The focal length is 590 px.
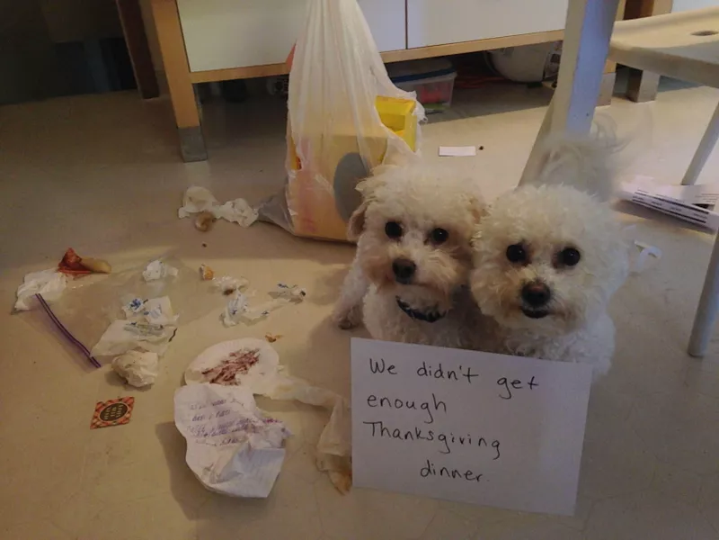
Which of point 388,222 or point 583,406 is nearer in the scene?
point 583,406

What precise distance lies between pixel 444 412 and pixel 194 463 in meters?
0.32

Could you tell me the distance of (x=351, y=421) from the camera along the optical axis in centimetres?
73

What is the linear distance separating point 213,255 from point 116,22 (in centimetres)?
169

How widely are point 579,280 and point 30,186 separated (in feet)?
4.81

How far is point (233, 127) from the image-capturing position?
6.21ft

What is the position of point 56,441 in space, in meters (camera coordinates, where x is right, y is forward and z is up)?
(-0.43, 0.83, -0.24)

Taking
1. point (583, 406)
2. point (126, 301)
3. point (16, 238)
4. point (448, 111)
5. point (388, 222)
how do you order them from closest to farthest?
1. point (583, 406)
2. point (388, 222)
3. point (126, 301)
4. point (16, 238)
5. point (448, 111)

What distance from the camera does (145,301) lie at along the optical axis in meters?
1.09

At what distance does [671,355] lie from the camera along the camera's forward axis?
917mm

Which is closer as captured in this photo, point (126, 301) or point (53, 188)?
point (126, 301)

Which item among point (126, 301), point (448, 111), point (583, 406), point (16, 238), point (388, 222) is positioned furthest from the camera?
point (448, 111)

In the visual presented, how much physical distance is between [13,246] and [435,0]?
123 centimetres

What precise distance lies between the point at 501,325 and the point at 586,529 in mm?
250

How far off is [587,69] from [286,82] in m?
1.33

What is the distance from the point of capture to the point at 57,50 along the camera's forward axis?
265 cm

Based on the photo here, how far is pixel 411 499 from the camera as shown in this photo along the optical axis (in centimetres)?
72

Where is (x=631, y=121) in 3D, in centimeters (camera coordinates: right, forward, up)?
(77, 169, 42)

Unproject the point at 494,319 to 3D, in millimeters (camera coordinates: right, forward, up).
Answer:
(169, 742, -61)

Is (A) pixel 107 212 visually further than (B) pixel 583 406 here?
Yes

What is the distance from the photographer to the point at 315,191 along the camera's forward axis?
3.96 ft

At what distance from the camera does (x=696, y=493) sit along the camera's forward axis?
2.34ft

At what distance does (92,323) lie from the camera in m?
1.06
